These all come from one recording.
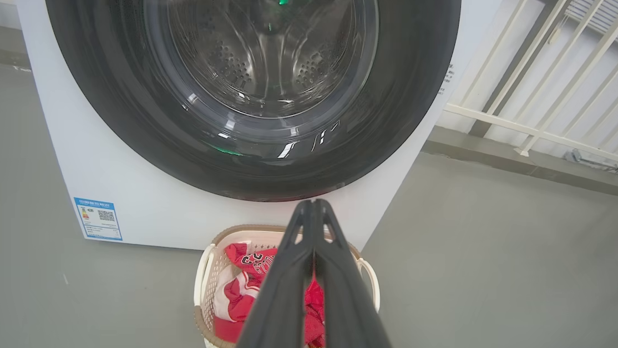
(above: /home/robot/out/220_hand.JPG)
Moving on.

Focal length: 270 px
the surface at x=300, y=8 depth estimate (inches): 13.9
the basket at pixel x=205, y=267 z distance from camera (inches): 16.6
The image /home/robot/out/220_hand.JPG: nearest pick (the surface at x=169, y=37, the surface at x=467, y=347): surface at x=169, y=37
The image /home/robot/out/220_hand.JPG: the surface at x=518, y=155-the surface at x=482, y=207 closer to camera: surface at x=482, y=207
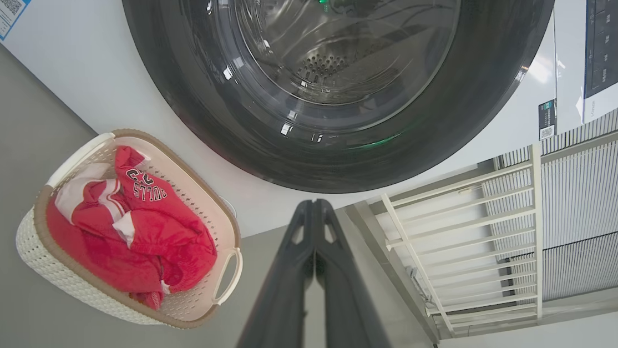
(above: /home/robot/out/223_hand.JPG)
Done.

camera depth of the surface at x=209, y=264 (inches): 19.2
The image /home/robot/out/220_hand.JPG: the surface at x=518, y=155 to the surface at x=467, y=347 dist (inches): 55.7
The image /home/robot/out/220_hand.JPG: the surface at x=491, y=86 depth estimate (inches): 56.2
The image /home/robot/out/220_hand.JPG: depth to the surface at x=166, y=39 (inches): 14.2
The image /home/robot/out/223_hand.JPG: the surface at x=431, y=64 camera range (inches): 13.7
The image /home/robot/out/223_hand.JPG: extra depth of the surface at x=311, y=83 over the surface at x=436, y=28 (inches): 3.8
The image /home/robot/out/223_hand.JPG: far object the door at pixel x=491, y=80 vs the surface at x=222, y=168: surface at x=222, y=168
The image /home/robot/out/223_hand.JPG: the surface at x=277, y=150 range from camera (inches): 16.8
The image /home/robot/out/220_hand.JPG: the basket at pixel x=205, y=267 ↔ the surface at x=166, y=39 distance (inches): 13.1
